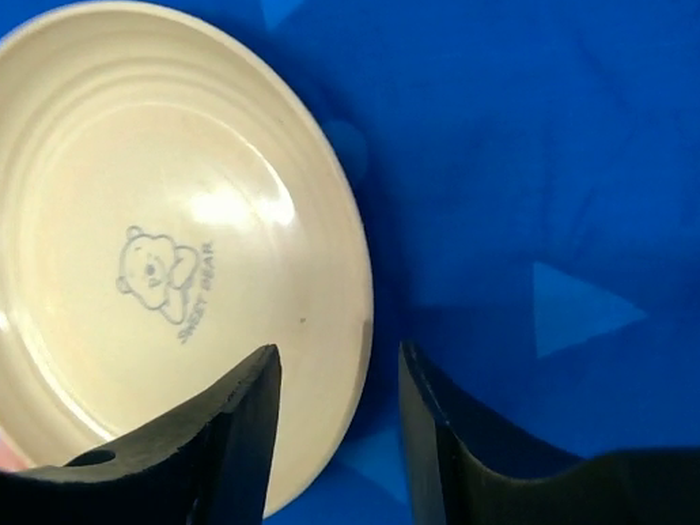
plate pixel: x=137, y=227
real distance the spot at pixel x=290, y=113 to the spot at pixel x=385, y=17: 43 mm
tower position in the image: not in this picture
